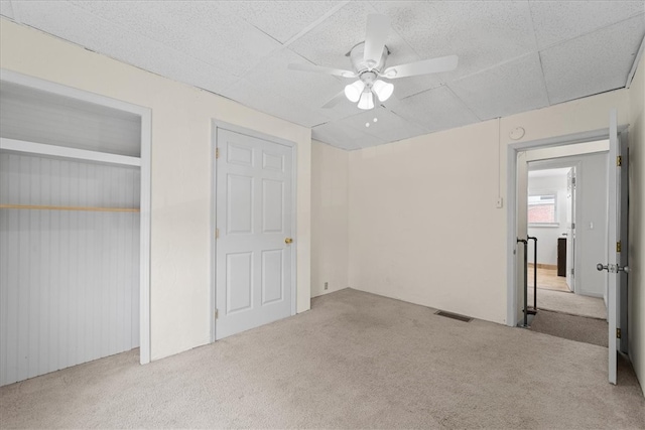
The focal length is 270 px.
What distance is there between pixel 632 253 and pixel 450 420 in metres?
2.21

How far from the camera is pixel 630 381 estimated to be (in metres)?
2.05

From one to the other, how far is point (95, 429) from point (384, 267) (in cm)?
367

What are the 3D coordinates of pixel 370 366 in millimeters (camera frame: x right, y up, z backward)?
(407, -1286, -2297)

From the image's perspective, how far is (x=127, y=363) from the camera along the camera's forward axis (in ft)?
7.66

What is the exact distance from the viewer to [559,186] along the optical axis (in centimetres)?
700

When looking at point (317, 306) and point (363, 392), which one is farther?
point (317, 306)

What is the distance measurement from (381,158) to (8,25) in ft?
13.3

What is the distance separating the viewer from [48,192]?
7.21 ft

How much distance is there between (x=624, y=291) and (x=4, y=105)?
5489mm

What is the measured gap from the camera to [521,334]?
9.59ft

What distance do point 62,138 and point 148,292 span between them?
4.80ft

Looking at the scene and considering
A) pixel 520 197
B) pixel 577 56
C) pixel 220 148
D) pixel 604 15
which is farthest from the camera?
pixel 520 197

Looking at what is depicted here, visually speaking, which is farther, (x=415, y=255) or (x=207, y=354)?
(x=415, y=255)

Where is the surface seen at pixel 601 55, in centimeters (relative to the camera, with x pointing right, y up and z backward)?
(211, 121, -205)

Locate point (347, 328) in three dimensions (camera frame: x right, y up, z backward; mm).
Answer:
(282, -1300, -3082)

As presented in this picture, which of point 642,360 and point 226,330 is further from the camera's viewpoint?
point 226,330

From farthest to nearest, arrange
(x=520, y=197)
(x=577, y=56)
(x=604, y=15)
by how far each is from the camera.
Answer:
(x=520, y=197), (x=577, y=56), (x=604, y=15)

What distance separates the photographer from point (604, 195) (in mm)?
4527

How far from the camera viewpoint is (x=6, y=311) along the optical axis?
2.01 meters

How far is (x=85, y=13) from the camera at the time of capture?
1725mm

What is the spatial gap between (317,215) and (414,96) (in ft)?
7.45

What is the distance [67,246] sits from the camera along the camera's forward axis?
2.27 meters
